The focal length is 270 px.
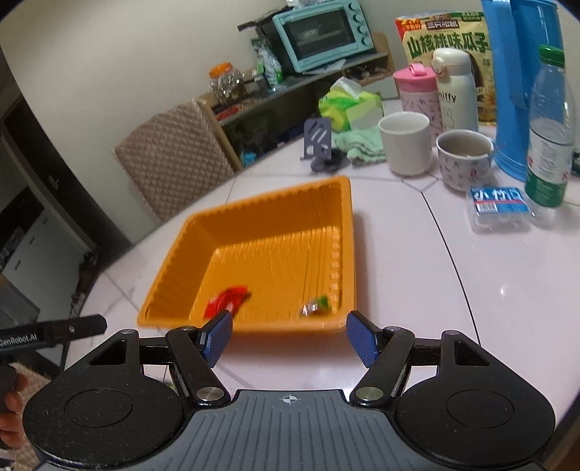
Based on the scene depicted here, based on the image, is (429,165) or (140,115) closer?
(429,165)

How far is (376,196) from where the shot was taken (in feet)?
1.319

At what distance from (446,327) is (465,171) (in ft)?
0.677

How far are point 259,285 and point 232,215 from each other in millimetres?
122

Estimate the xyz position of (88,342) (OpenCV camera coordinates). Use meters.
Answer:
(-0.426, 0.195, 0.431)

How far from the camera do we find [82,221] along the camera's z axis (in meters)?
2.440

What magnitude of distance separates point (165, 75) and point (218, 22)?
0.373 meters

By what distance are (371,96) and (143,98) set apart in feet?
3.650

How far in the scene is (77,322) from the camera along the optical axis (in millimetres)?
169

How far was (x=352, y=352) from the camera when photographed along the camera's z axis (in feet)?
0.850

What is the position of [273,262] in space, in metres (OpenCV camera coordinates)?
(-0.024, 0.017, 0.385)

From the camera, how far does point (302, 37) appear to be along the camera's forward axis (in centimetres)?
91.7

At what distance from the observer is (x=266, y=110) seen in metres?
1.328

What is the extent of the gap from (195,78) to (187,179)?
521 millimetres

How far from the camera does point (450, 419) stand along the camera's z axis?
0.140 feet

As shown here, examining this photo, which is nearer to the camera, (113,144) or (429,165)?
(429,165)

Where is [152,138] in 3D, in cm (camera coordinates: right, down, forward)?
(-59.6, -48.5, 98.7)

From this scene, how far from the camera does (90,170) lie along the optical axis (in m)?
1.089

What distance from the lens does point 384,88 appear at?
109.7 cm

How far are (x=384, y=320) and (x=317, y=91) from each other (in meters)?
1.311

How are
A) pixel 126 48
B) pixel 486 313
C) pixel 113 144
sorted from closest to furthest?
1. pixel 486 313
2. pixel 126 48
3. pixel 113 144

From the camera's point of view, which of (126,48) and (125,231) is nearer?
(126,48)

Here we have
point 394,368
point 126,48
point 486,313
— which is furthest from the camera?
point 126,48
